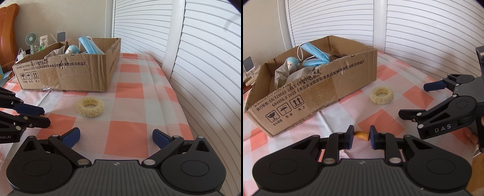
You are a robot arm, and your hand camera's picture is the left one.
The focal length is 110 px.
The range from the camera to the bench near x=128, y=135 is 14.9 centimetres.
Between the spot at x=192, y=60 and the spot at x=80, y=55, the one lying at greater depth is the spot at x=192, y=60.
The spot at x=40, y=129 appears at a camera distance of 14.9 centimetres.
